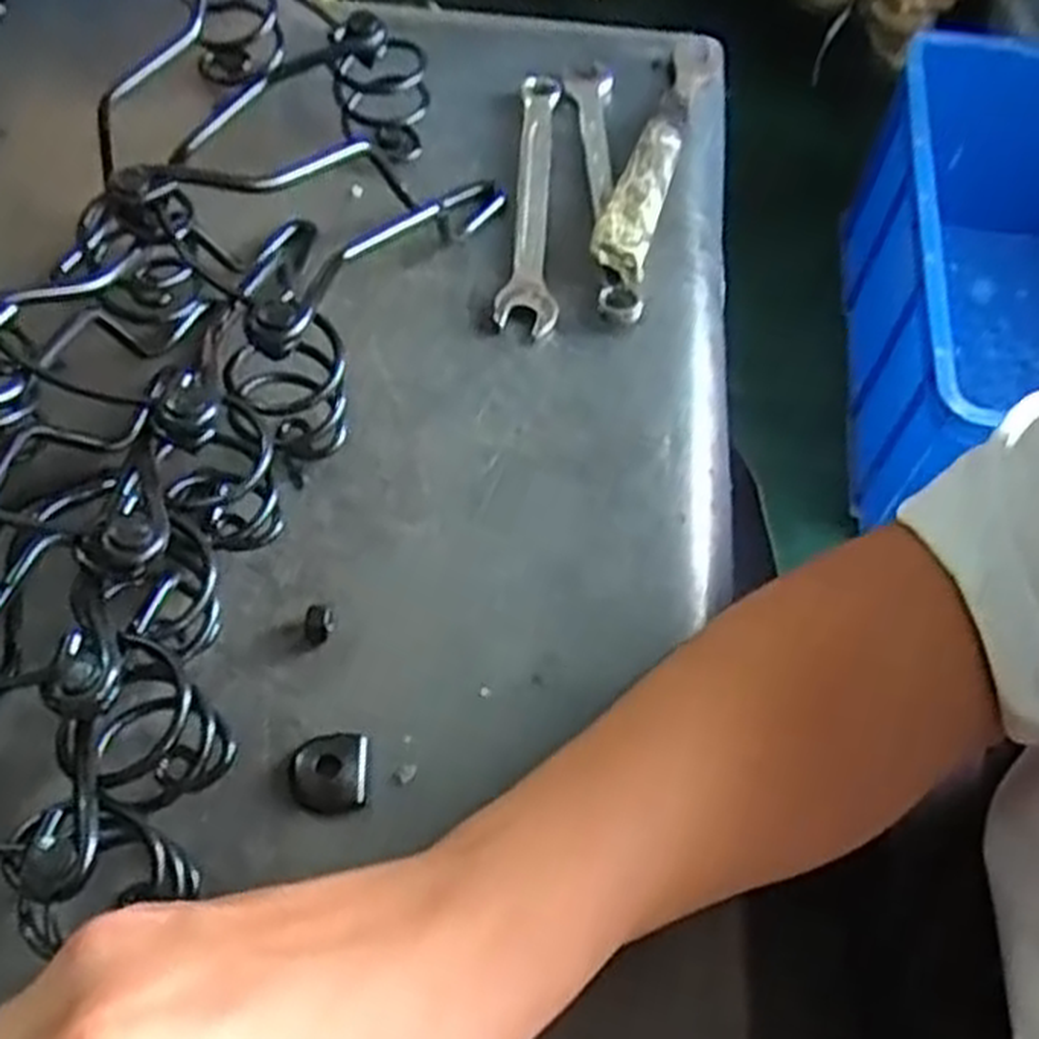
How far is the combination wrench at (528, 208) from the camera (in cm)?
49.7
